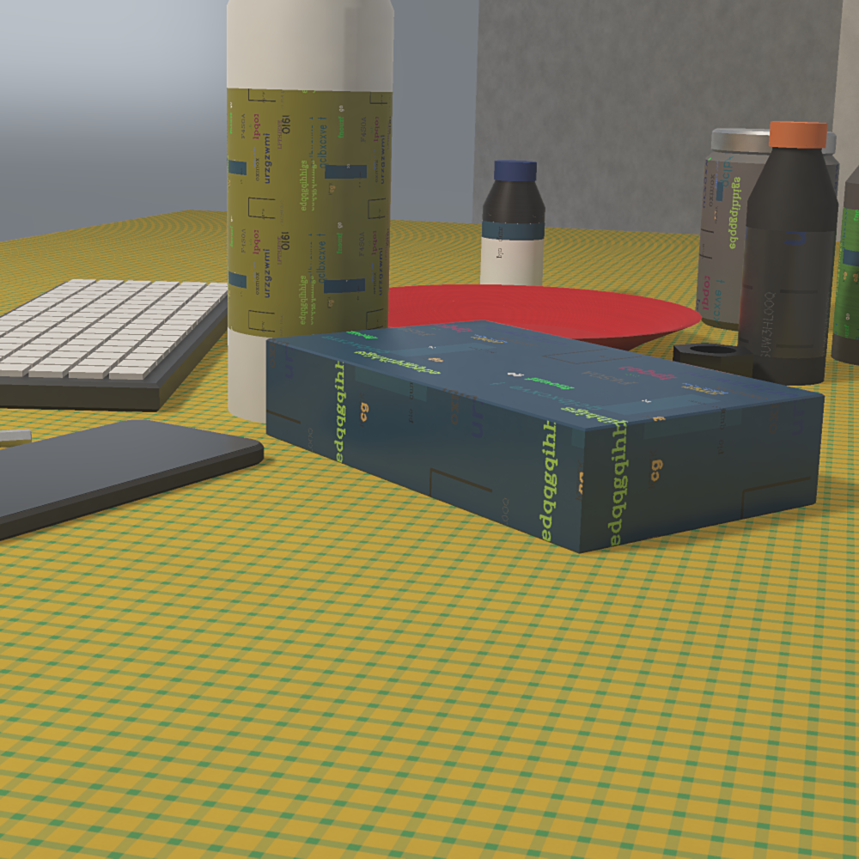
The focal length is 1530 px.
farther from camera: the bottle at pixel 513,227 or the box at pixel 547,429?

bottle

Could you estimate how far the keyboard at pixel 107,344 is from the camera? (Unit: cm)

80.4

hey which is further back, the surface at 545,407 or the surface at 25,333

surface at 25,333

